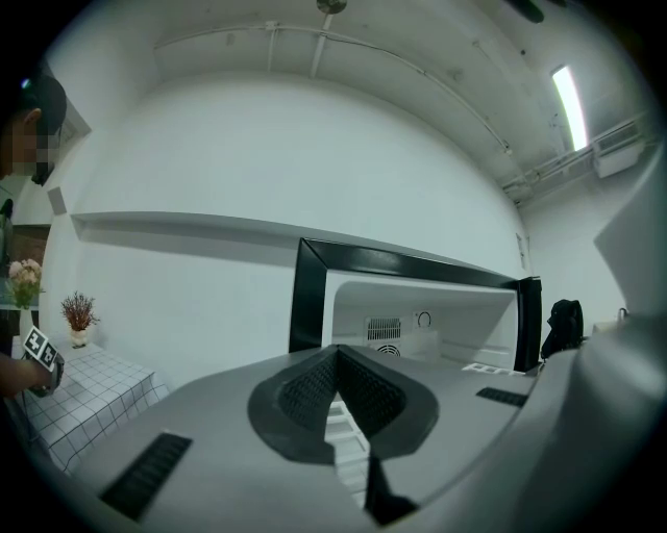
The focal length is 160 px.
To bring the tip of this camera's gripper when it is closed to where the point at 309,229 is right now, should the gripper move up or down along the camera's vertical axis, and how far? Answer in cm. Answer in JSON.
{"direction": "up", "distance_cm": 23.0}

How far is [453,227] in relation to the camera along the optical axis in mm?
978

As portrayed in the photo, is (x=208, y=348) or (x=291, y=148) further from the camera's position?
(x=291, y=148)

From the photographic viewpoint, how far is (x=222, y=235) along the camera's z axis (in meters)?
0.68

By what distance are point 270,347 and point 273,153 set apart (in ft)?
3.17

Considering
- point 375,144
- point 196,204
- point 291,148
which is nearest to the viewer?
point 196,204

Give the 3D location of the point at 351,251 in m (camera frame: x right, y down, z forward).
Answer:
(0.014, -0.014, 0.126)

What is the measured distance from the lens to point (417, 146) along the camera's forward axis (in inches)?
41.21

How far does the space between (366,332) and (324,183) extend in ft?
2.33

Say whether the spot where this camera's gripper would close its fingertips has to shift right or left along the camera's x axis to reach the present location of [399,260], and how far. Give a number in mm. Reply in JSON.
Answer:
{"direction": "right", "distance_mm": 51}

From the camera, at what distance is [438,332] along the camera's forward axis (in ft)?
1.24

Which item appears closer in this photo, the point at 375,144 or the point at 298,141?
the point at 298,141

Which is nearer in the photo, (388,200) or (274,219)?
(274,219)

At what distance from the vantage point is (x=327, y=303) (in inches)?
4.54

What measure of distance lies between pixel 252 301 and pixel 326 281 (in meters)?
0.68

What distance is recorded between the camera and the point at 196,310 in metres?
0.58

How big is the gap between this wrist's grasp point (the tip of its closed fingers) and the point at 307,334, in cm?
2.8

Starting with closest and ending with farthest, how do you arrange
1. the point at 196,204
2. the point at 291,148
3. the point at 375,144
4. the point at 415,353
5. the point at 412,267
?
the point at 412,267, the point at 415,353, the point at 196,204, the point at 291,148, the point at 375,144

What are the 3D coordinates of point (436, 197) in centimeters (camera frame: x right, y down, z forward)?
(73.8, -52.0, 97.4)

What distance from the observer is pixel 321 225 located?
699mm

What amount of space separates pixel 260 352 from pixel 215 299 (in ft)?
1.05

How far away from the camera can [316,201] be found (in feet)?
2.33

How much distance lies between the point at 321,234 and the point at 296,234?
12.4cm

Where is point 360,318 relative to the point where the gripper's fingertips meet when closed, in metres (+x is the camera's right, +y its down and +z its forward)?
(0.048, 0.057, 0.227)

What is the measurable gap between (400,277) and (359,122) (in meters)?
1.33

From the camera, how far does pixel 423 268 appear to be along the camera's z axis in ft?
0.47

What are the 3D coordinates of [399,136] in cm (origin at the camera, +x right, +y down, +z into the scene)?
(52.5, -106.7, 100.1)
